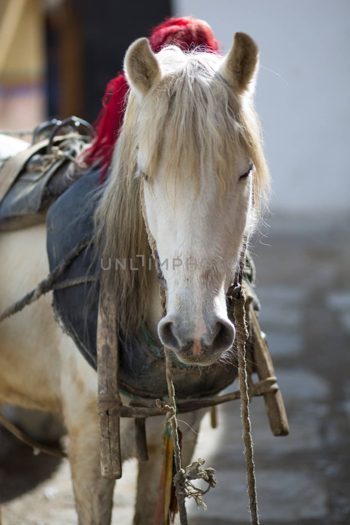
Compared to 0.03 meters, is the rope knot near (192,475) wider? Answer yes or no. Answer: yes
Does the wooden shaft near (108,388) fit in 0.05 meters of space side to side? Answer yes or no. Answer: yes
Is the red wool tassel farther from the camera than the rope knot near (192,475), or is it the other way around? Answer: red wool tassel
